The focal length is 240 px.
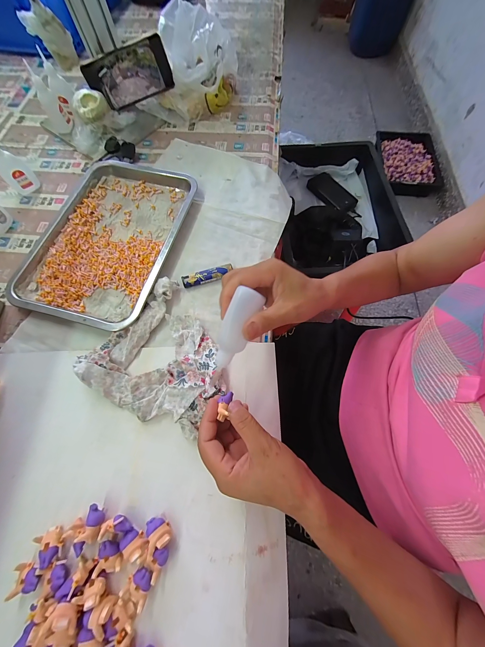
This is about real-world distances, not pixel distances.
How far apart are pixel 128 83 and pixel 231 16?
471 millimetres

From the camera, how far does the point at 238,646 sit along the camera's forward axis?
22.6cm

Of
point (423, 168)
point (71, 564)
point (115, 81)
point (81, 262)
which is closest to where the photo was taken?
point (71, 564)

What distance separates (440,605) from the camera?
0.217m

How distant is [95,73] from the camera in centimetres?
46.5

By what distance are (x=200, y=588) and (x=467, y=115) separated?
188.6 centimetres

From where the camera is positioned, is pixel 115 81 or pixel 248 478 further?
pixel 115 81

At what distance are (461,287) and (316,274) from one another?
33.7 centimetres

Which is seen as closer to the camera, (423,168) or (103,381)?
(103,381)

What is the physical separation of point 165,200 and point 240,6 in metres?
0.737

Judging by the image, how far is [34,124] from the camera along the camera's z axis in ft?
1.694

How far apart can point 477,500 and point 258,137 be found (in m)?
0.615

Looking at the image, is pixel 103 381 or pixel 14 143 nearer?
pixel 103 381

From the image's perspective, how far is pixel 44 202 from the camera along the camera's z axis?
442 millimetres

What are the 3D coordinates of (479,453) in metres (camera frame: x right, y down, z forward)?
(0.168, 0.092, 0.168)

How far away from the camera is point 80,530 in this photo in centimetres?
24.6

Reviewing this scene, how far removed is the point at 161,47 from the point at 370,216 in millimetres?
609

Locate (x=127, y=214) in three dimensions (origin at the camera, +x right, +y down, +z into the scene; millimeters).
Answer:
(-205, -194, 423)

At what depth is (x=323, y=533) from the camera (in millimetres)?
215

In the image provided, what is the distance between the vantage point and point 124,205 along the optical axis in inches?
17.00

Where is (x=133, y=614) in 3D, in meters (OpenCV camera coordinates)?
(-0.106, 0.283, 0.231)

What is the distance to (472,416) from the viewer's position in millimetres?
180

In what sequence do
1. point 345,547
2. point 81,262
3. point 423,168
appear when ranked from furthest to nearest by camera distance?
point 423,168 → point 81,262 → point 345,547
